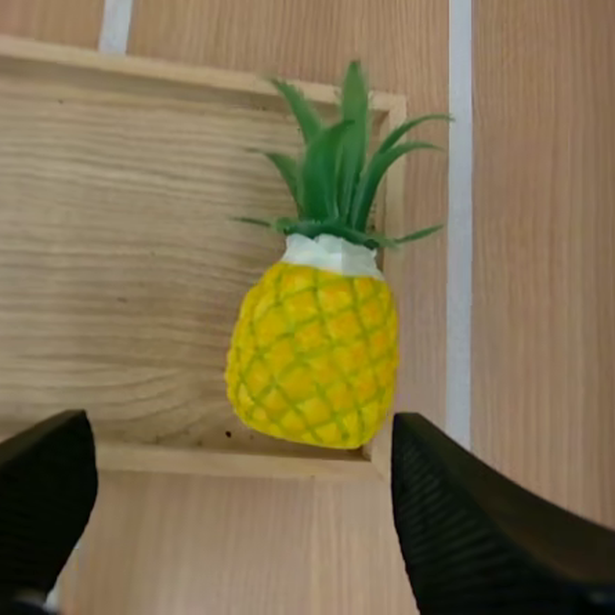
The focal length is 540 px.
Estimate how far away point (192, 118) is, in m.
0.23
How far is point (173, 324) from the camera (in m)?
0.22
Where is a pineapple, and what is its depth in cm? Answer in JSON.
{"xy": [314, 351], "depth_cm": 16.6}
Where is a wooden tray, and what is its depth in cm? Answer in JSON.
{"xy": [55, 261], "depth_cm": 21.3}
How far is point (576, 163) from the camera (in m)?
0.26
